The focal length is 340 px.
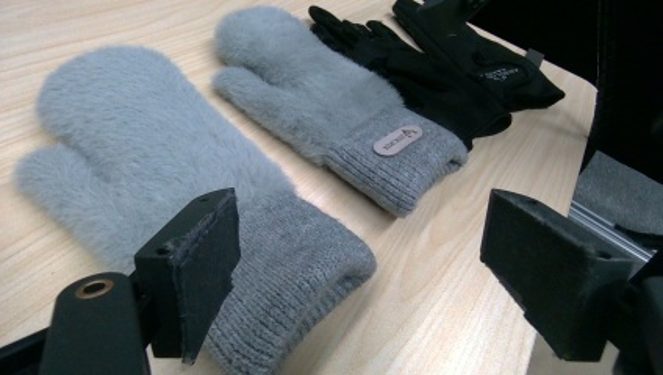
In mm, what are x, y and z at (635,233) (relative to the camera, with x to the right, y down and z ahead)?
(1089, 165, 1208)

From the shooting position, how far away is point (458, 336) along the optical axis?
0.172 meters

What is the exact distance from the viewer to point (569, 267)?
69mm

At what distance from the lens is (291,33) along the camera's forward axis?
271 mm

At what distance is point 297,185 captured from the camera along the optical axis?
8.46 inches

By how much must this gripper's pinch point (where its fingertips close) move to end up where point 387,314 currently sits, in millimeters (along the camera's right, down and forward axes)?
(18, 57, 59)

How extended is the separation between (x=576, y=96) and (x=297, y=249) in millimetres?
384

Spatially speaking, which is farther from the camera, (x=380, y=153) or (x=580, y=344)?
(x=380, y=153)

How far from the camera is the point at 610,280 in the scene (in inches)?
2.57

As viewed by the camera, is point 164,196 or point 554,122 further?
point 554,122

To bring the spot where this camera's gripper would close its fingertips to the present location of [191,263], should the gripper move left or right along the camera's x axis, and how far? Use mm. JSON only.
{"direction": "left", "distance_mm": 38}

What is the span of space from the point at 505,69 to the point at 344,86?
205mm

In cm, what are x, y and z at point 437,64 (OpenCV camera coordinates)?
(10.0, -11.7, 32.3)

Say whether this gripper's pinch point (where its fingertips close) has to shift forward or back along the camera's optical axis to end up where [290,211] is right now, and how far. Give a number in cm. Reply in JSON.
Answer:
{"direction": "forward", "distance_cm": 5.5}

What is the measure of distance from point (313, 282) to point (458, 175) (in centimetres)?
16.1

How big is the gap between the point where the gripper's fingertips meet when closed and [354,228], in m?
0.091

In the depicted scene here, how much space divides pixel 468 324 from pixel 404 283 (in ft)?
0.126

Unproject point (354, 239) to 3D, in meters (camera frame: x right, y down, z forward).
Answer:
(0.010, 0.025, 0.159)

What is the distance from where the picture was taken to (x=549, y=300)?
0.245 feet

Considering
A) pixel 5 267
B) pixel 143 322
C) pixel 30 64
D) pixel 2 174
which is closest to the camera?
pixel 143 322

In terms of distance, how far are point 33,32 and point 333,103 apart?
0.239 metres

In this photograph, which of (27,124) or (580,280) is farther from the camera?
(27,124)

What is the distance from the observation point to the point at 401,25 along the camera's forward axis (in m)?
0.398

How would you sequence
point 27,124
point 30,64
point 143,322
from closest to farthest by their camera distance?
point 143,322, point 27,124, point 30,64

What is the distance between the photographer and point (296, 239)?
0.155m

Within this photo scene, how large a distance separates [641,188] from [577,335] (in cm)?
175.3

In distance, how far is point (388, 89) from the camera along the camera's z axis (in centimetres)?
25.0
